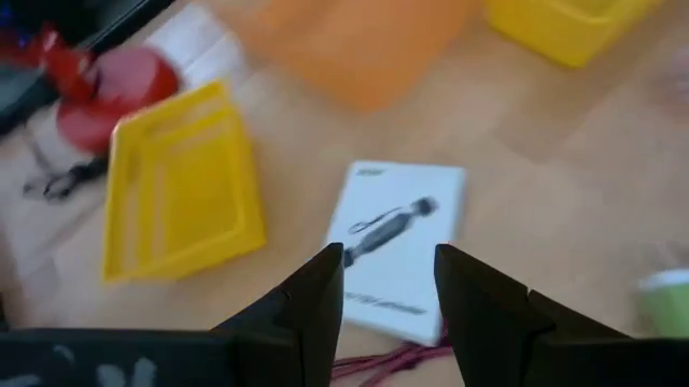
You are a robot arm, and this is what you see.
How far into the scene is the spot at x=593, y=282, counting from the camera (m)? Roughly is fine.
Its depth is about 0.21 meters.
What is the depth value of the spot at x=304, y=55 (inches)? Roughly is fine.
It's 14 inches away.
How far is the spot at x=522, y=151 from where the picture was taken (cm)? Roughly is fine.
It's roughly 26 centimeters from the lens.
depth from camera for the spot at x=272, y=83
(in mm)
That's 360 millimeters.
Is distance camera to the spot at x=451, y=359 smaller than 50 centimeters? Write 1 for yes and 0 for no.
1
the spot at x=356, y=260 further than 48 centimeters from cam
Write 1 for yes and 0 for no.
0
